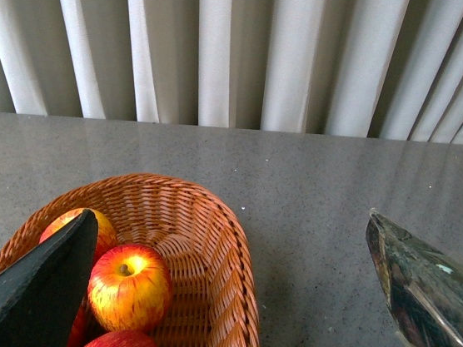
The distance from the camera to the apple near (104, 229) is 33 cm.
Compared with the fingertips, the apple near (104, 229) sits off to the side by 10 cm left.
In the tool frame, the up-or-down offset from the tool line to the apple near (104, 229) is 16 cm down.
